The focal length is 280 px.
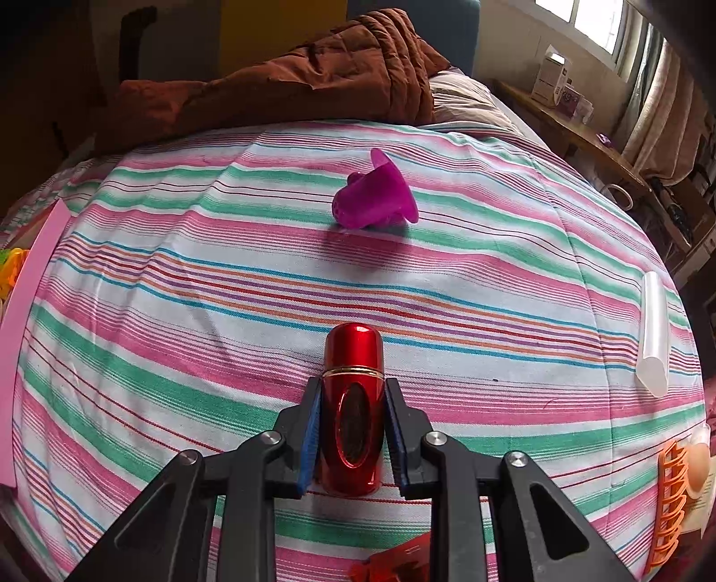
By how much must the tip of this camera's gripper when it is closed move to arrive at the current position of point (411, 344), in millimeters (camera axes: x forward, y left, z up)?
(9, -29, 20)

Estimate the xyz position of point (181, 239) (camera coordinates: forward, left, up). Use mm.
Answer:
(162, 120, 51)

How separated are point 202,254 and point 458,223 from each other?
182 mm

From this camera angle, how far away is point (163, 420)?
0.106 meters

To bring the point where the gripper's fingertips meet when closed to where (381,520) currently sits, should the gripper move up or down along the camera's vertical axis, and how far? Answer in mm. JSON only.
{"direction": "down", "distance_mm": 54}

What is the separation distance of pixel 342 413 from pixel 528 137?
1.860ft

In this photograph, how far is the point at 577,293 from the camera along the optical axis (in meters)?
0.166

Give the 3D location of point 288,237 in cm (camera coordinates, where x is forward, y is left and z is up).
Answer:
(16.9, 4.1, 4.8)

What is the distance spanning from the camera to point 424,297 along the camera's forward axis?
6.02 inches

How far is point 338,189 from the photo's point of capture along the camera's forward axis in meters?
0.197

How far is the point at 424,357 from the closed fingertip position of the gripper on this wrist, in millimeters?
39

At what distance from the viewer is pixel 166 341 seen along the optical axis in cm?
12.7

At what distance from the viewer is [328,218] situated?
0.592 feet

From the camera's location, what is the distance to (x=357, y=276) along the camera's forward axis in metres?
0.158

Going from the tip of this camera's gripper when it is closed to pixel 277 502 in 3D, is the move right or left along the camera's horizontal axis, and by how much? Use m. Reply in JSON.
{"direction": "left", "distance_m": 0.033}

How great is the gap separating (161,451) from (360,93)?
1.201ft

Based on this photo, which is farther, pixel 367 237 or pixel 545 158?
pixel 545 158

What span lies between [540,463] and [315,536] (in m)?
0.120

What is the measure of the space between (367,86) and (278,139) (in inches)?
5.00

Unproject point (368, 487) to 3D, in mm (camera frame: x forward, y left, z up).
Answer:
(90, -6, -67)

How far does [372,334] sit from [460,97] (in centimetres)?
45.4

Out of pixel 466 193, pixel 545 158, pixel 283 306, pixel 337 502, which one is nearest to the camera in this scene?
pixel 337 502

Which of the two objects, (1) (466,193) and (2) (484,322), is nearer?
(2) (484,322)

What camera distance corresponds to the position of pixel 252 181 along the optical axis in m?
0.197

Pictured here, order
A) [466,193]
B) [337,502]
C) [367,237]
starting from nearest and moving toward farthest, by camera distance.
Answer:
[337,502]
[367,237]
[466,193]

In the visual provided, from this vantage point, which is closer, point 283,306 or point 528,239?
point 283,306

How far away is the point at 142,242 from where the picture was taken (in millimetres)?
160
